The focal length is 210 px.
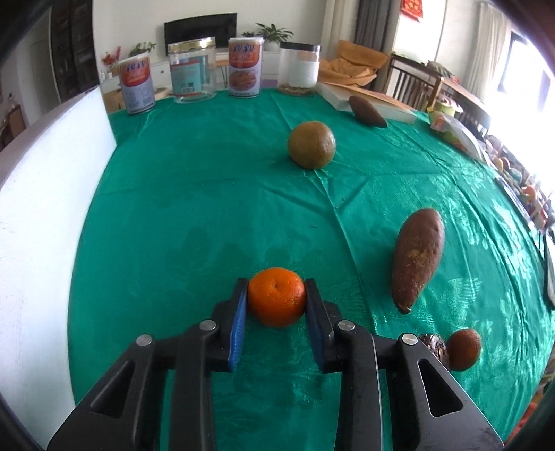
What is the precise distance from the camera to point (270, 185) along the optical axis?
0.624 feet

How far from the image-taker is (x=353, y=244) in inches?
6.19

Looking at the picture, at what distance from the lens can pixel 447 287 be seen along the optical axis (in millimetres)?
135

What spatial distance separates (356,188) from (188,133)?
220 millimetres

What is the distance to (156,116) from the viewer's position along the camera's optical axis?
0.291 meters

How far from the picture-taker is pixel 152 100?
1.027 feet

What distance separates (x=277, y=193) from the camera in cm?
18.5

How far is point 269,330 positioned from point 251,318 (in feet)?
0.042

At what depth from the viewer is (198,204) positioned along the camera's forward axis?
0.563 ft

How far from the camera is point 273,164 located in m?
0.211

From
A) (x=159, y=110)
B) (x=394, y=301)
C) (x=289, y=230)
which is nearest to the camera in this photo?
(x=394, y=301)

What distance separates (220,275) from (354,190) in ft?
0.477

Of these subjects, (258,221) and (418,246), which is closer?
(418,246)

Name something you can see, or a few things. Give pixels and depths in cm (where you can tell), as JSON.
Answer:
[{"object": "dark brown knobbly ball", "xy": [434, 345]}, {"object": "small dark orange fruit", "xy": [464, 349]}, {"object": "white board", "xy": [45, 208]}, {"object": "green tablecloth", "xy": [194, 215], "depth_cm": 16.4}, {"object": "greenish round fruit", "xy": [311, 145], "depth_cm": 18.6}, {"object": "white jar", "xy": [300, 66], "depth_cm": 32.4}]

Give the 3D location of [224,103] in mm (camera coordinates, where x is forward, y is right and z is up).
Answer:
(323, -88, 223)

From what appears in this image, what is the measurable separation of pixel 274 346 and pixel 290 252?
2.58 inches

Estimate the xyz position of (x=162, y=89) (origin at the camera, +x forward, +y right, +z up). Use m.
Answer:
(1.827, -1.296, 1.614)

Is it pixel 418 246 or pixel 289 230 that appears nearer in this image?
pixel 418 246
